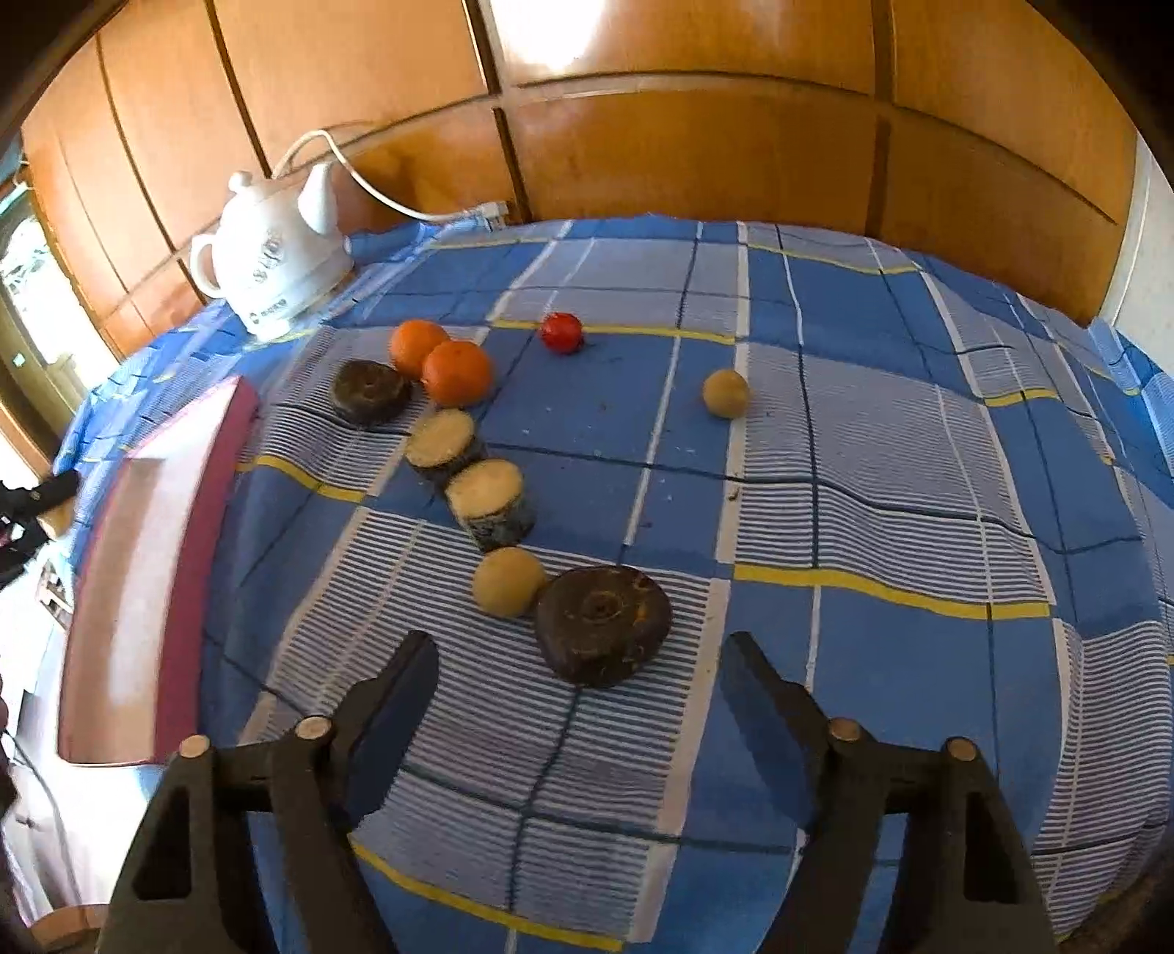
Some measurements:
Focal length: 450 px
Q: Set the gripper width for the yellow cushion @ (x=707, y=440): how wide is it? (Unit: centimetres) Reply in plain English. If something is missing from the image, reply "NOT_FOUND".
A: NOT_FOUND
Q: Can the camera see the dark round fruit right now? Write 1 for yes and 0 for no.
A: 1
Q: Give the depth of the worktop @ (x=844, y=456) relative to the camera. (Unit: centimetres) Reply in plain English. If something is missing from the image, reply "NOT_FOUND".
A: The depth is 19.0 centimetres.
Q: Do you see a small tan fruit anywhere? Write 1 for yes and 0 for no.
A: 1
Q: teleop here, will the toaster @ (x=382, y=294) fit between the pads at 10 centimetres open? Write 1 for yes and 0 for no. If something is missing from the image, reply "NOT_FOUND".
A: NOT_FOUND
